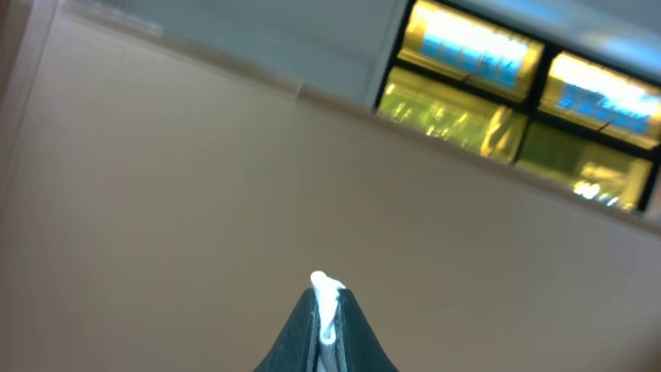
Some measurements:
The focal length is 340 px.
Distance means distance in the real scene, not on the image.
The spot at <58, 133> and the spot at <543, 65> are 2.223 m apart.
In this image, the depth of the spot at <163, 307> is roughly 0.638 m.
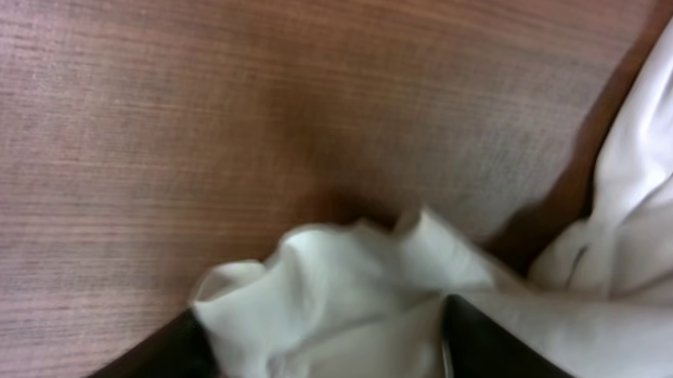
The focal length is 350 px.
The spot at <598, 272> and the spot at <577, 37> are 0.075 m apart.
In this image, the depth of the spot at <529, 198> is roughly 0.118 m.
